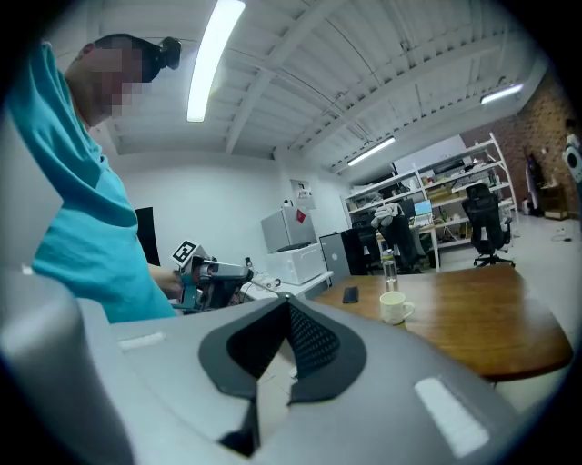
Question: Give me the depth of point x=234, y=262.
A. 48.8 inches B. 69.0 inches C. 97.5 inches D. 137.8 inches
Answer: C. 97.5 inches

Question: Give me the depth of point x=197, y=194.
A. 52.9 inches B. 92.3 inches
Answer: B. 92.3 inches

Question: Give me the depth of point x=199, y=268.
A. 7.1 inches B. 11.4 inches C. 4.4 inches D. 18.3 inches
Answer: B. 11.4 inches

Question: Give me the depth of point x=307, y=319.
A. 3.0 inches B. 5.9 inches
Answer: A. 3.0 inches

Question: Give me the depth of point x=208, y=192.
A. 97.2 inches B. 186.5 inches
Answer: A. 97.2 inches

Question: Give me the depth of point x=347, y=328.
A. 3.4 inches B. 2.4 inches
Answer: B. 2.4 inches

